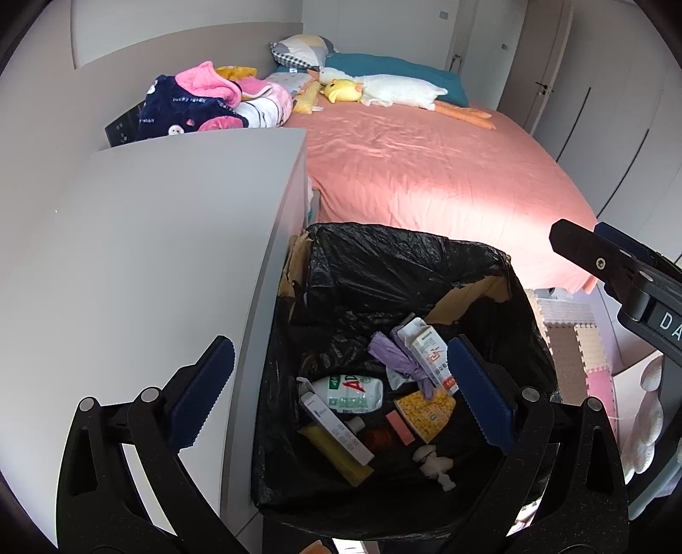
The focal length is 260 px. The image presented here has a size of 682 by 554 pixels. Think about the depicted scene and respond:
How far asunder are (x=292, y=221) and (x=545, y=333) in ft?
4.440

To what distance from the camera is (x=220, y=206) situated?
24.3 centimetres

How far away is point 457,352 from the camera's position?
97 mm

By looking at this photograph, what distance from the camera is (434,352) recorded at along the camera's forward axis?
416 mm

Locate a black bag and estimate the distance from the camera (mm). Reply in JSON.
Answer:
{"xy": [384, 264], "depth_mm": 390}

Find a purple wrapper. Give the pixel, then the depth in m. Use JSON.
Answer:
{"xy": [397, 358], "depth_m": 0.412}

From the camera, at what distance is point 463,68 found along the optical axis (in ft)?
9.017

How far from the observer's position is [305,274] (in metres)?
0.373

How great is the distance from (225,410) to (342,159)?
82.7 cm

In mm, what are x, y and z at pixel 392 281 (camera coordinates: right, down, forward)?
(81, 17, 419)

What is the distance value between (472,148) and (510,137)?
555 millimetres

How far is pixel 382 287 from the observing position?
0.430 metres

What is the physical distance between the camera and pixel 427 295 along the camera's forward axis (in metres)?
0.446

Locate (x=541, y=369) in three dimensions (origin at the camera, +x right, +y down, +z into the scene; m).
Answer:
(0.255, 0.126, 0.248)

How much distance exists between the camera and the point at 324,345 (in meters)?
0.416

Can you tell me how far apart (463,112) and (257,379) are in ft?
5.554

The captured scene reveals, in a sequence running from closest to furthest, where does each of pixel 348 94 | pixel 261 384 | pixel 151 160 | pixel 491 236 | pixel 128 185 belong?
pixel 261 384 < pixel 128 185 < pixel 151 160 < pixel 491 236 < pixel 348 94

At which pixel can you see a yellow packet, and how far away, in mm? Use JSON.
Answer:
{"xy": [426, 409], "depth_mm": 375}

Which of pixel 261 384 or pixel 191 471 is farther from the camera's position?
pixel 261 384

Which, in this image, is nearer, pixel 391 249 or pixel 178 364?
pixel 178 364
